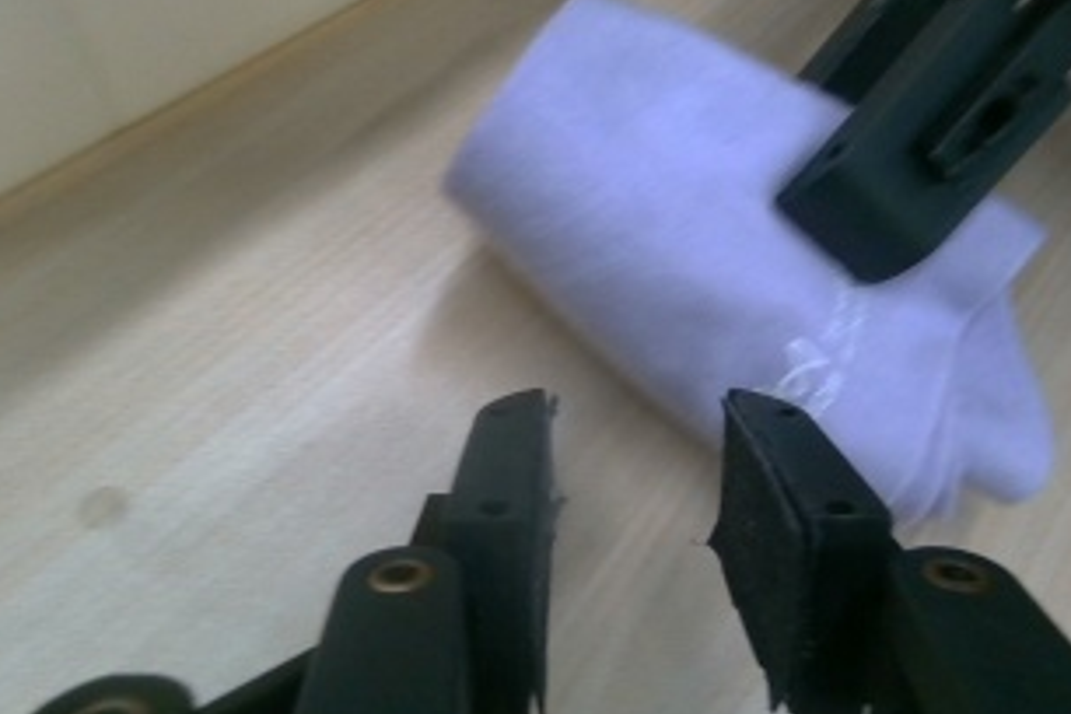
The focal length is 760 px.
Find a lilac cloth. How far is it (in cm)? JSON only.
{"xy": [638, 145], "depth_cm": 11.3}
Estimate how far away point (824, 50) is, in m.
0.143
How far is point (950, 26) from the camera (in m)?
0.109
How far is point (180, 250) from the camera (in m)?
0.125
